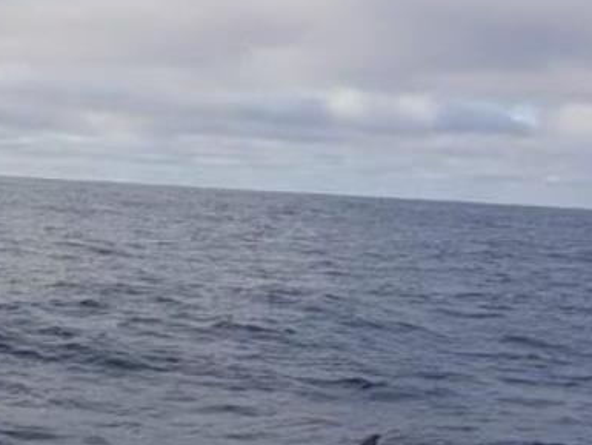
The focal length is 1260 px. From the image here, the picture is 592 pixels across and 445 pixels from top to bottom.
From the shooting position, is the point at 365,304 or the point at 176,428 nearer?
the point at 176,428

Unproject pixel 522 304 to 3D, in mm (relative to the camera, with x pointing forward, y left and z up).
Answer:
(60646, -10789, -3917)

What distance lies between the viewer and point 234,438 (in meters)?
24.6

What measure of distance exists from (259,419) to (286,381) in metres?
5.77

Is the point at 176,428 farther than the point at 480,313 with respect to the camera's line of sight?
No

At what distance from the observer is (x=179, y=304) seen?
49127 mm

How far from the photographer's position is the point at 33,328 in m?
38.8

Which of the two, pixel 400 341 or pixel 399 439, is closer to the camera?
pixel 399 439

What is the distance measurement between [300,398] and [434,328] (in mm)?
18210

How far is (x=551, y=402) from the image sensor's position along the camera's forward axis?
106 ft

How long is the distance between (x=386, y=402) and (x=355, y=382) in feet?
9.10

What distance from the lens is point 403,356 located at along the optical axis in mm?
39036

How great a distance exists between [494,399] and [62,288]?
2508 centimetres

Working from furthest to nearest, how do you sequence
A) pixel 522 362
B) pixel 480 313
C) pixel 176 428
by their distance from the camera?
pixel 480 313
pixel 522 362
pixel 176 428

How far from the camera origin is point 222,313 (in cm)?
4705

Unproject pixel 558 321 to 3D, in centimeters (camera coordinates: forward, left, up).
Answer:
(5388, -1114, -420)

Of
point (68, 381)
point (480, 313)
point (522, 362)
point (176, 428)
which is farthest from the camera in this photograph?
point (480, 313)

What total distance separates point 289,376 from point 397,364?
5068 millimetres

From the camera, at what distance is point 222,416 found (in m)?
26.7

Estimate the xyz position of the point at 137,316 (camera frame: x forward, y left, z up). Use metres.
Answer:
(44.21, 5.61, -3.32)

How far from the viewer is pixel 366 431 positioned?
1036 inches

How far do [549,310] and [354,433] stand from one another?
34130mm

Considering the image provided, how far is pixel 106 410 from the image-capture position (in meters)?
26.5
